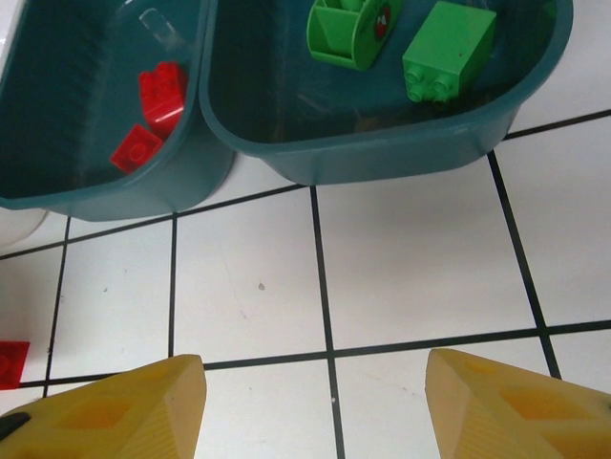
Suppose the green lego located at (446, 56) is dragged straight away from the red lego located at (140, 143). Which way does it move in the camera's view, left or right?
right

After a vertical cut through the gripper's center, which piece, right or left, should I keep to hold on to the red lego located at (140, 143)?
left

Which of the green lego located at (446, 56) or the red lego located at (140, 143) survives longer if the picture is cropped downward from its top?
the red lego

